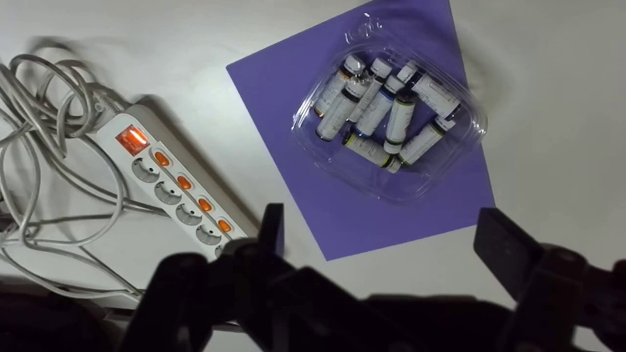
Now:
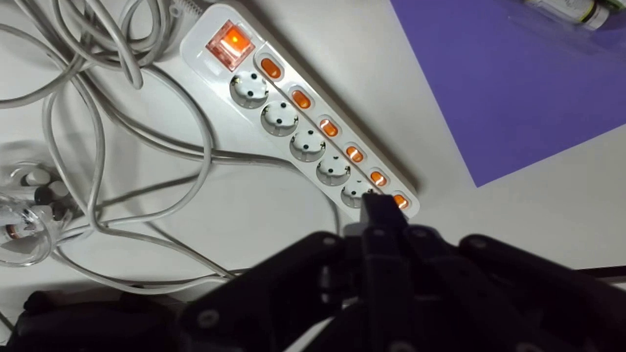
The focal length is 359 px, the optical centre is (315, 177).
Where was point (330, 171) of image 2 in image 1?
[211, 232]
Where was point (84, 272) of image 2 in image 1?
[21, 269]
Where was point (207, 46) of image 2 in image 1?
[116, 137]
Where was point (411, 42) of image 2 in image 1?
[271, 154]
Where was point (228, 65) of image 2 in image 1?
[130, 152]
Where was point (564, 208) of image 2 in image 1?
[396, 287]
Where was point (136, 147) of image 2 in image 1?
[67, 186]
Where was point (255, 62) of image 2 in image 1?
[150, 153]
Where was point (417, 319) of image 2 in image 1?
on the gripper
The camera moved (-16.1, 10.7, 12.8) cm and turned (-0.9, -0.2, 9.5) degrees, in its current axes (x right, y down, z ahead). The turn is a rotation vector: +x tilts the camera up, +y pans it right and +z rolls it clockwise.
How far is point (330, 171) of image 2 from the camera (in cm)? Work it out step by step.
In image 1: (211, 232)
Lens distortion: small
Corrected for the turn = (211, 232) rotated by (0.9, 0.2, -9.5) degrees = (223, 242)
Shift in x = 223 - 330 = -107 px
Pixels from centre = 223 - 315 = -92 px
Depth = (focal length * move right - pixels from centre * move ahead) / shift = (359 * (-16.1) - (-92) * 12.8) / (-107) = (-5779.9 - (-1177.6)) / (-107) = -4602.3 / (-107) = 43.0 cm
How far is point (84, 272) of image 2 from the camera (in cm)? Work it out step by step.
In image 1: (21, 269)
Lens distortion: small
Corrected for the turn = (21, 269) rotated by (0.9, 0.2, -9.5) degrees = (43, 310)
Shift in x = 43 - 84 = -41 px
Pixels from centre = 43 - 315 = -272 px
Depth = (focal length * move right - pixels from centre * move ahead) / shift = (359 * (-16.1) - (-272) * 12.8) / (-41) = (-5779.9 - (-3481.6)) / (-41) = -2298.3 / (-41) = 56.1 cm
